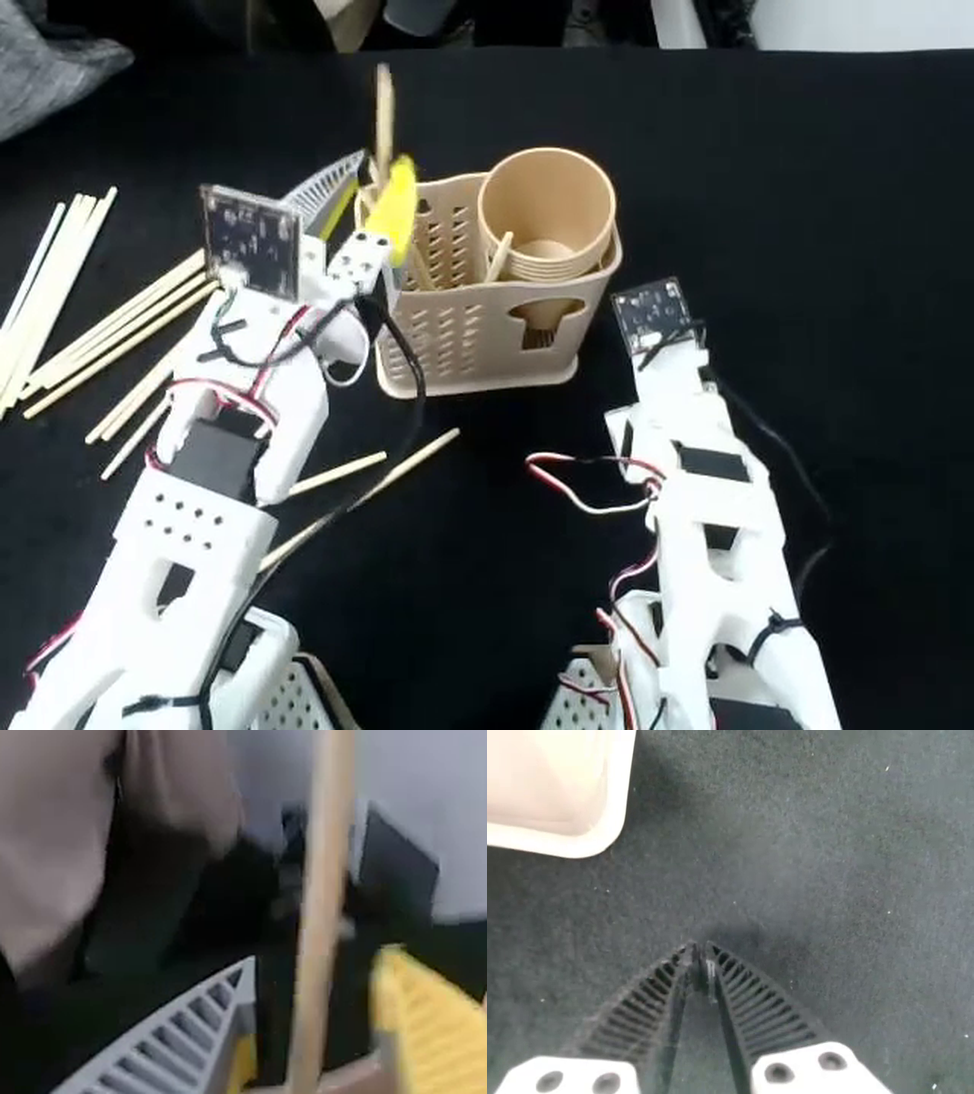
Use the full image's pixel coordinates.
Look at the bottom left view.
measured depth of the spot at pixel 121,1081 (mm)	99
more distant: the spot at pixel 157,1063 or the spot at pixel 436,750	spot at pixel 436,750
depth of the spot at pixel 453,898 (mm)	1050
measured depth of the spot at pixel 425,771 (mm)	1043
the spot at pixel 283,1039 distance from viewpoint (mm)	420
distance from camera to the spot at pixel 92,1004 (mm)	436
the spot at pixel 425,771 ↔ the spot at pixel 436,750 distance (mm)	43
